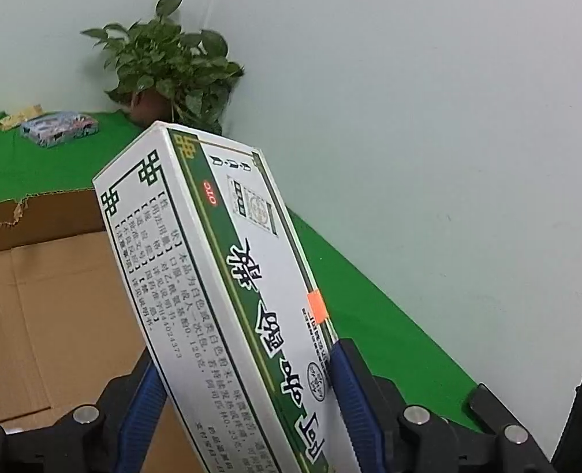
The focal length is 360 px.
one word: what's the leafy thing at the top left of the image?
Plant
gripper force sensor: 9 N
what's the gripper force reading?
The gripper force reads 9 N.
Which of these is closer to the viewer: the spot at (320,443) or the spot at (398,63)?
The spot at (320,443)
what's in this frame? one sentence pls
A gripper holds a tall white and green box with Chinese text, with a brown cardboard box, a green surface and a potted plant behind it.
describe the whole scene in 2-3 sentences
Dark gripper fingers at the bottom are on either side of a tilted white and green carton printed with Chinese characters. An open brown cardboard box is on the left, next to a bright green surface. A leafy potted plant and a small colorful packet sit at the back, near a pale wall.
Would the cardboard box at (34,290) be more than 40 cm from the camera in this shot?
No
